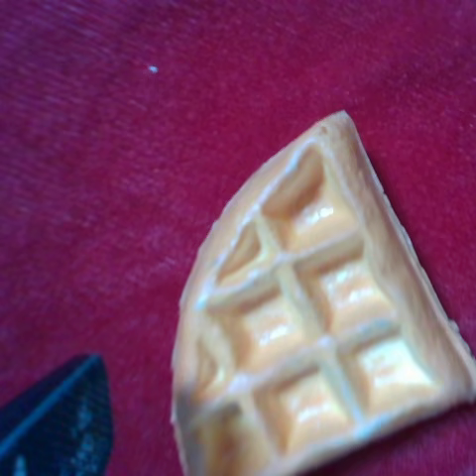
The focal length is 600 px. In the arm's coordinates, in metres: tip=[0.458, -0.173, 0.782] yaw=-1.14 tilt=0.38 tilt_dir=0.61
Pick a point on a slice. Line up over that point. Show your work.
Slice: at (311, 309)
Going straight down, the gripper lands at: (342, 361)
Error right in the image ≈ -0.008 m
Error up in the image ≈ 0.012 m
Image right, in the arm's axes = (cos(yaw), sin(yaw)) = (cos(-1.14), sin(-1.14)) = (0.418, -0.909)
Image up, in the arm's axes = (-sin(yaw), cos(yaw)) = (0.909, 0.418)
Move = error right × image right + error up × image up = -0.008 × (0.418, -0.909) + 0.012 × (0.909, 0.418) = (0.008, 0.012) m
Target = tip + move = (0.458, -0.173) + (0.008, 0.012) = (0.466, -0.161) m
Length of the move = √(0.008² + 0.012²) = 0.014 m
Already lined up (within 0.02 m)? 0.014 < 0.02, so yes
